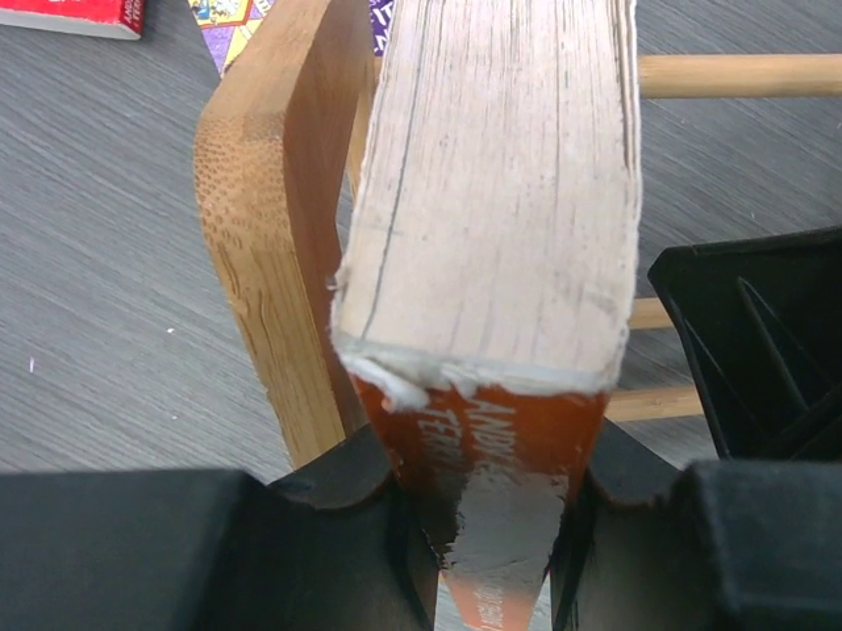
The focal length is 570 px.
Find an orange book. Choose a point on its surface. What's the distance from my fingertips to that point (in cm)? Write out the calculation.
Where the fingertips would meet: at (491, 387), depth ~ 14.9 cm
Orange book: at (487, 276), depth ~ 5.5 cm
Ahead = object depth - fingertip depth = 5.5 - 14.9 = -9.4 cm
Right of the fingertips ~ 0.1 cm
Down from the fingertips ~ -2.2 cm
Distance = sqrt(ahead**2 + right**2 + down**2) = sqrt((-9.4)**2 + 0.1**2 + (-2.2)**2) = 9.7 cm
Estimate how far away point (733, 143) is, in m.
0.337
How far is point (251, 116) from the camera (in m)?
0.075
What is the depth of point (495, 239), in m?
0.056
